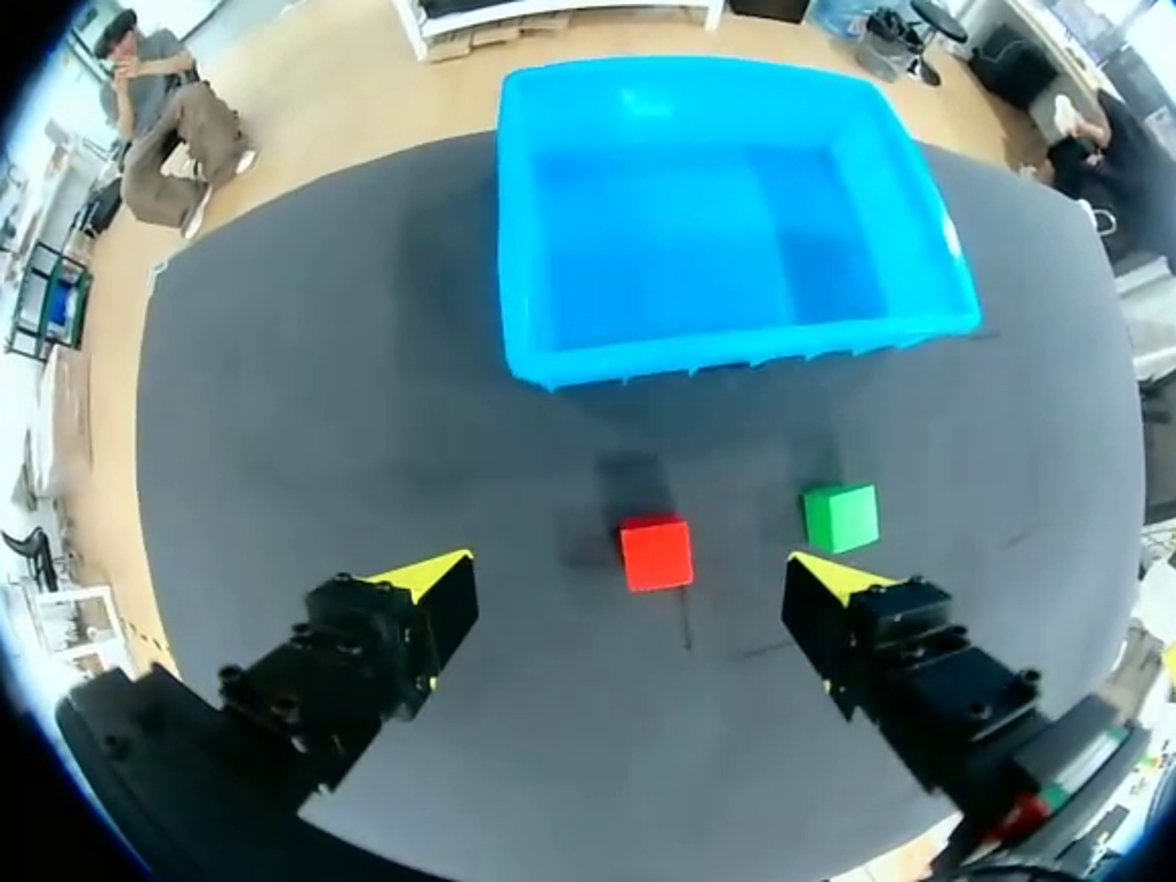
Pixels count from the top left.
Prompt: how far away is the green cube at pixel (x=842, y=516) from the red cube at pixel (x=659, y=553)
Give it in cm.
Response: 9.2

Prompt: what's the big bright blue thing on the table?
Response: it's an open plastic bin.

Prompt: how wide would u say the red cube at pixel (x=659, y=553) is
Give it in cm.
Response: 3.1

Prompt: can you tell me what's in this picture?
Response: a black gripper with yellow-edged jaws is over a dark grey table with a couple of small cubes and a blue bin on it, and people are sitting in the room behind.

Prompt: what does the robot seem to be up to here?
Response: probably picking up cubes

